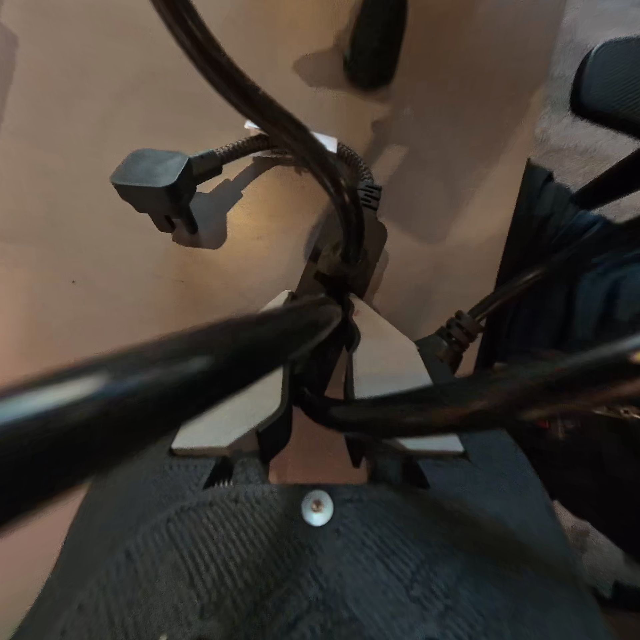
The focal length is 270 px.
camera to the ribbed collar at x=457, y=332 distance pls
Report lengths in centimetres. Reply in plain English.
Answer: The z-distance from the camera to the ribbed collar at x=457, y=332 is 14.0 centimetres.
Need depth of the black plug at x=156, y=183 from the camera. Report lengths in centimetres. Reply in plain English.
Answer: The distance between the lens and the black plug at x=156, y=183 is 12.8 centimetres.
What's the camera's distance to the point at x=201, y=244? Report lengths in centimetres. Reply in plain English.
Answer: The estimated depth of the point at x=201, y=244 from the camera is 17.7 centimetres.
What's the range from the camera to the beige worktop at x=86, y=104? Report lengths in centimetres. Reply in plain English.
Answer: The range from the camera to the beige worktop at x=86, y=104 is 17.2 centimetres.
